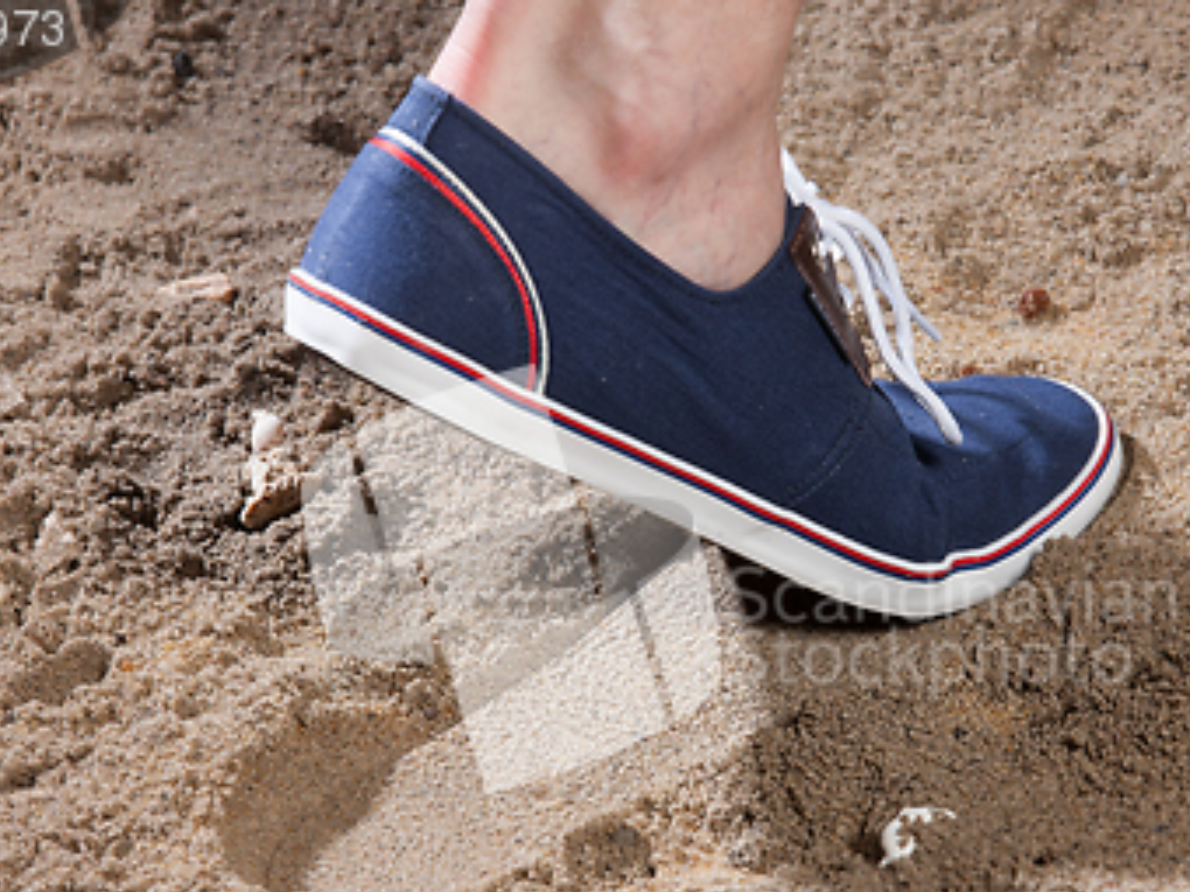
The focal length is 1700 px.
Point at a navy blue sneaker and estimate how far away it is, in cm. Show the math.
Position in the image: (691, 372)
Edges: (320, 225), (1083, 526)
Size in the image = sqrt((1083 - 320)^2 + (526 - 225)^2) = 820 px
Actual size ≈ 26.4 cm
Depth = focal length * actual size / size in the image = 1700 * 26.4 / 820 = 54.7 cm
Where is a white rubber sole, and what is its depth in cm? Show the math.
Position in the image: (684, 480)
Edges: (285, 327), (1020, 571)
Size in the image = sqrt((1020 - 285)^2 + (571 - 327)^2) = 774 px
Actual size ≈ 25.1 cm
Depth = focal length * actual size / size in the image = 1700 * 25.1 / 774 = 55.1 cm
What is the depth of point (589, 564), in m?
0.639
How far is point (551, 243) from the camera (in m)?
0.523
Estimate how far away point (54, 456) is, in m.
0.680
